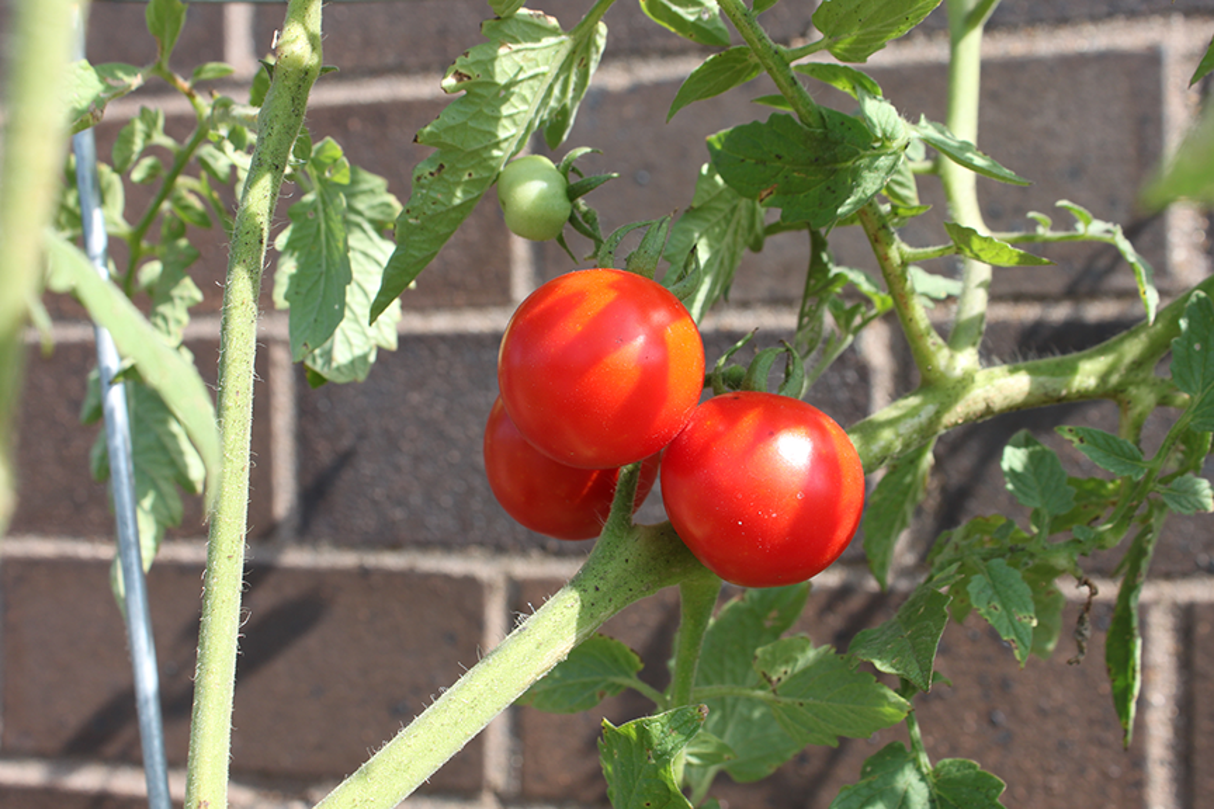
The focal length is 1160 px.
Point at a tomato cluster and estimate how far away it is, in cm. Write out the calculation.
Pixel: (645, 408)
Opposite edges: (502, 349), (850, 537)
Span in the image = √((850 - 502)² + (537 - 349)²) = 396 px
Real span ≈ 7.3 cm
Distance = focal length × real span / span in the image = 1160 × 7.3 / 396 = 21.4 cm
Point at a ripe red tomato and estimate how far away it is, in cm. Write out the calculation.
Pixel: (600, 368)
Opposite edges: (502, 393), (703, 343)
Span in the image = √((703 - 502)² + (393 - 343)²) = 207 px
Real span ≈ 3.7 cm
Distance = focal length × real span / span in the image = 1160 × 3.7 / 207 = 20.7 cm
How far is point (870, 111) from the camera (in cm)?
20.6
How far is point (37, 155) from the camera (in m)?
0.09
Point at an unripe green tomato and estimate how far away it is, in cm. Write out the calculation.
Pixel: (534, 198)
Opposite edges: (521, 158), (547, 239)
Span in the image = √((547 - 521)² + (239 - 158)²) = 85 px
Real span ≈ 1.6 cm
Distance = focal length × real span / span in the image = 1160 × 1.6 / 85 = 21.8 cm
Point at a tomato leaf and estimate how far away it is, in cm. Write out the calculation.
Pixel: (505, 120)
Opposite edges: (370, 316), (558, 27)
Span in the image = √((558 - 370)² + (316 - 27)²) = 345 px
Real span ≈ 6.4 cm
Distance = focal length × real span / span in the image = 1160 × 6.4 / 345 = 21.5 cm
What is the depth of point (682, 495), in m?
0.21
